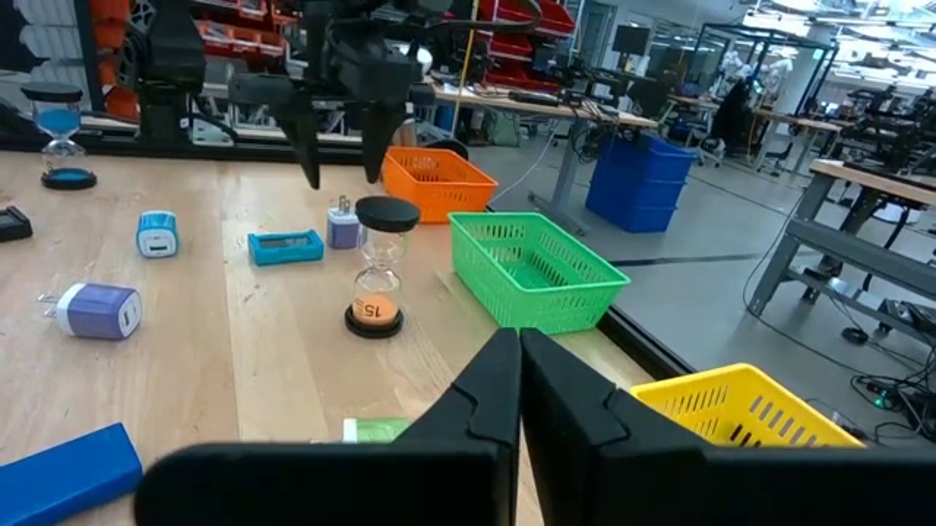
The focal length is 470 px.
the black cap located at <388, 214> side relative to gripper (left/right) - Left.
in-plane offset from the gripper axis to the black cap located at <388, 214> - 6.9 cm left, 2.7 cm down.
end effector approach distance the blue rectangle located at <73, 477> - 7.0 cm.
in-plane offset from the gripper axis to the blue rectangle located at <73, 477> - 19.1 cm left, 10.9 cm down.
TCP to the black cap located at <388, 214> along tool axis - 23.3 cm.
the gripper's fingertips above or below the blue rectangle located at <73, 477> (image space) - Above.
